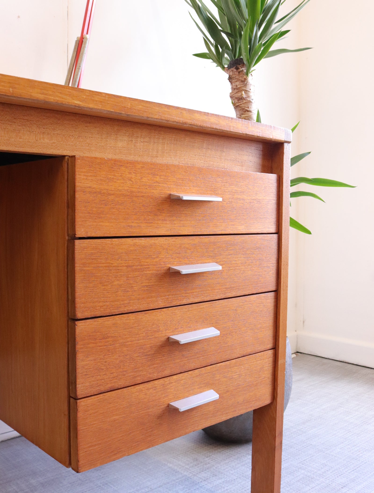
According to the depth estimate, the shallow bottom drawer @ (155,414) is 1.2 metres from the camera.
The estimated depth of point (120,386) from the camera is 1.2 metres.
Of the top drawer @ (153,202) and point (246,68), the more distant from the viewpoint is point (246,68).
